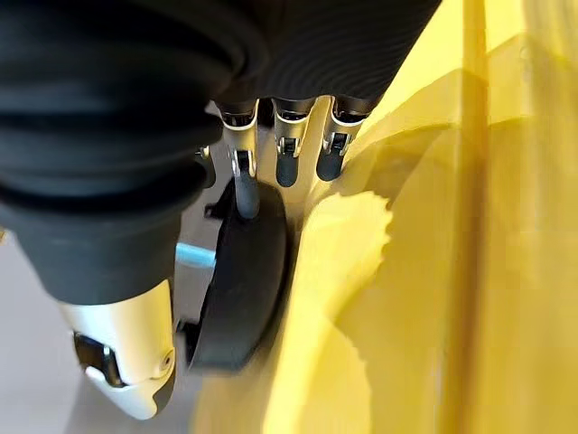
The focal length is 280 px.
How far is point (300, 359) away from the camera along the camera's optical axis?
132mm

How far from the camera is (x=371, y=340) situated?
10.4 centimetres

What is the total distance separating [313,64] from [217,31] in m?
0.028

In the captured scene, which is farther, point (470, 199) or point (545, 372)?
point (470, 199)

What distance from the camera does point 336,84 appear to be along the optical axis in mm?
76

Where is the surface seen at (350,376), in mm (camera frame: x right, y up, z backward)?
(28, -53, -105)

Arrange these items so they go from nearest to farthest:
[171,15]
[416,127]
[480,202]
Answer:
1. [171,15]
2. [480,202]
3. [416,127]

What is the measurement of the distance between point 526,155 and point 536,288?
0.124ft

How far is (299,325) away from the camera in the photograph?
0.451 feet

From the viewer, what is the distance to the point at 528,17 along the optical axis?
9.0 cm

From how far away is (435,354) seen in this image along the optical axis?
86mm

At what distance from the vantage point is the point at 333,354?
113 millimetres

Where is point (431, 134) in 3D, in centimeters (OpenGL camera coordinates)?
(5.8, 3.6, -10.6)

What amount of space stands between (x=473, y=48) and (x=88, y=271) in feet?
0.461

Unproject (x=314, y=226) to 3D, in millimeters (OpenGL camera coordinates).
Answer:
(20, 2, -146)

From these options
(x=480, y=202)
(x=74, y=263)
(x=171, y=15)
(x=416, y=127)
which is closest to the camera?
(x=171, y=15)

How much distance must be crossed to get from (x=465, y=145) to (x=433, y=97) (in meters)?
0.028

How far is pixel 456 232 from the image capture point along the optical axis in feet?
0.293

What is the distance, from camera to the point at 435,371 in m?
0.085

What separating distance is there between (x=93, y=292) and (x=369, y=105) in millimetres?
100

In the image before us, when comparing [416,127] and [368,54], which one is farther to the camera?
[416,127]

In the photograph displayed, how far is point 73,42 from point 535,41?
0.409 ft

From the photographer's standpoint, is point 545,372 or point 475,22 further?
point 475,22
